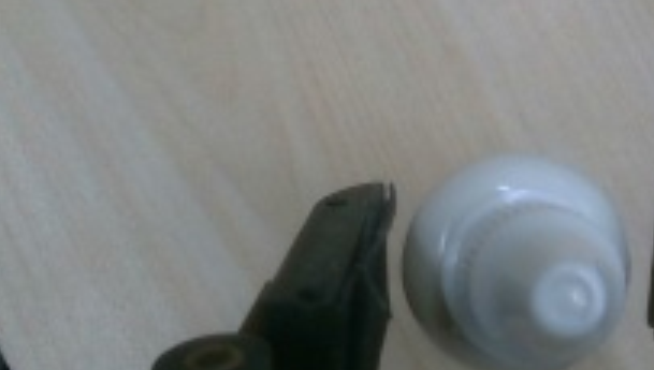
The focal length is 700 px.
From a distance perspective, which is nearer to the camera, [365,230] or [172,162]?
[365,230]

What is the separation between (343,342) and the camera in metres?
0.074

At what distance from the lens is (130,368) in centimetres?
14.6

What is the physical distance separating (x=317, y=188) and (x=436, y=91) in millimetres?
31

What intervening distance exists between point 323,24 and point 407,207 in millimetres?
41

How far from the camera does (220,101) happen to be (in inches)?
5.73

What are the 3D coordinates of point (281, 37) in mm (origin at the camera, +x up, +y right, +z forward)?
(30, -8, 144)

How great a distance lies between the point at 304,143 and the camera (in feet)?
0.469

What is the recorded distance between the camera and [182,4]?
0.484 ft

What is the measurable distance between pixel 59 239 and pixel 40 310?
0.014 meters

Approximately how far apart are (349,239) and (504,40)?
0.231 feet

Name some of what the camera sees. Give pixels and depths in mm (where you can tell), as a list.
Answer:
- table (101,46): 150 mm
- small white bottle (517,265)

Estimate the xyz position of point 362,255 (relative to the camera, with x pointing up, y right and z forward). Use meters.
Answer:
(-0.009, 0.005, 0.085)

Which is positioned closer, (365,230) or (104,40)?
(365,230)

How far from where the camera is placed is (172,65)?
147 mm

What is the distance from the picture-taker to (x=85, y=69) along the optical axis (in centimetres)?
15.0

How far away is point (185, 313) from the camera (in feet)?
0.476

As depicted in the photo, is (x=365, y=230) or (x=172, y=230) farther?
(x=172, y=230)
